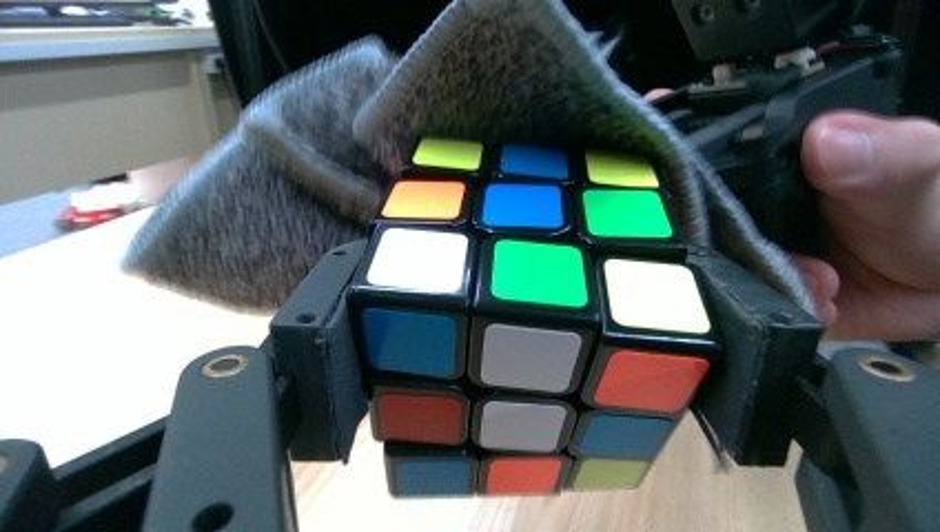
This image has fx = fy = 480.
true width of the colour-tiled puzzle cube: 57 millimetres
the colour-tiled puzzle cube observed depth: 77 millimetres
